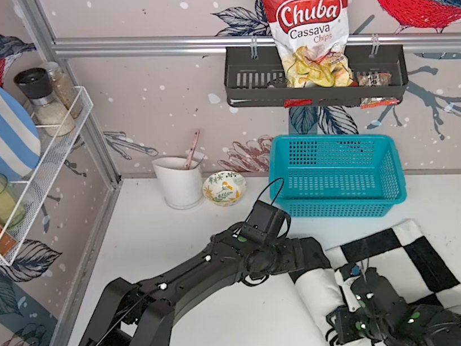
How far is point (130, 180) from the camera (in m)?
1.252
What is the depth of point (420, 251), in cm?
102.5
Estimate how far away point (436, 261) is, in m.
1.016
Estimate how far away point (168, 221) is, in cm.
114.3
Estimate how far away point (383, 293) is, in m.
0.691
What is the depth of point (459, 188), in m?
1.213
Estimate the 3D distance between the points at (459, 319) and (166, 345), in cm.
41.7
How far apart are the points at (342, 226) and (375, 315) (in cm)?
41.3
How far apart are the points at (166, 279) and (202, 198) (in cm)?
62.0
